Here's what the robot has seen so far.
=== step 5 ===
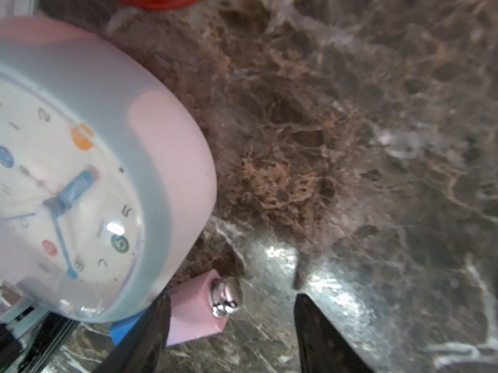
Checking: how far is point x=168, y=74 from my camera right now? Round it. around 8 cm
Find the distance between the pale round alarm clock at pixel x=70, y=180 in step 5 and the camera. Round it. around 6 cm
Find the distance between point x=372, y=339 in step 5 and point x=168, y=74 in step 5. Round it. around 15 cm
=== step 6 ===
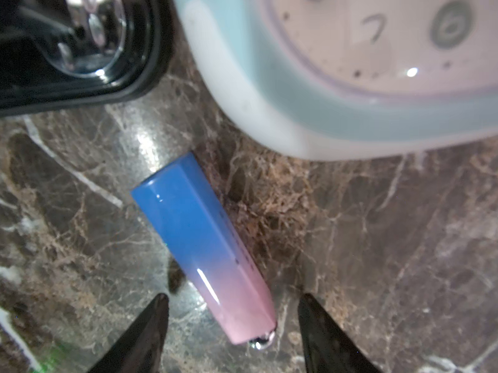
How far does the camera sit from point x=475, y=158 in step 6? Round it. around 8 cm
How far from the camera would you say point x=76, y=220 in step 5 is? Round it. around 7 cm
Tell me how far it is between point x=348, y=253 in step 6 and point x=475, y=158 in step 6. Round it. around 5 cm
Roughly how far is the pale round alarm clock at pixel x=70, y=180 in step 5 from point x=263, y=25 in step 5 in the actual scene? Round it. around 8 cm
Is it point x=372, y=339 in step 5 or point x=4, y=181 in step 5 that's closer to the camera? point x=4, y=181 in step 5
